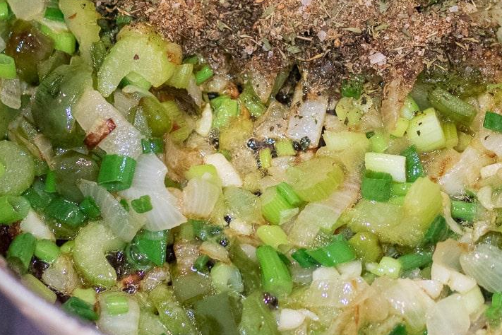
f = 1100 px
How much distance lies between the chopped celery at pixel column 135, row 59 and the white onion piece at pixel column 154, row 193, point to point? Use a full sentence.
Going straight from the chopped celery at pixel column 135, row 59 to the white onion piece at pixel column 154, row 193 covers 1.5 inches.

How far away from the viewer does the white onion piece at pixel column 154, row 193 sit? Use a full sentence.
The distance from the camera to the white onion piece at pixel column 154, row 193 is 12.0 inches.

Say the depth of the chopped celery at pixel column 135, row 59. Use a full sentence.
The picture puts the chopped celery at pixel column 135, row 59 at a depth of 12.2 inches.

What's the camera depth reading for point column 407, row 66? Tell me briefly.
Point column 407, row 66 sits 12.3 inches from the camera.

